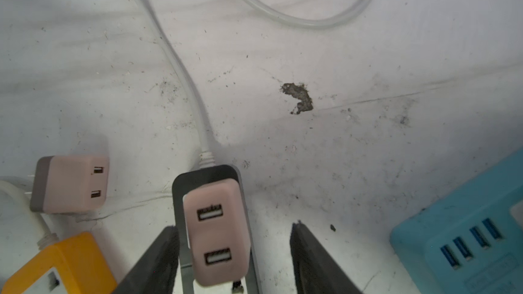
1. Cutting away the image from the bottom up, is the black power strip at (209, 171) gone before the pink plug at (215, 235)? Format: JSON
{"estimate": "no"}
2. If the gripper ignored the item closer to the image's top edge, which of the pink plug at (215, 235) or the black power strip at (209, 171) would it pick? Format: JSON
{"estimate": "the pink plug"}
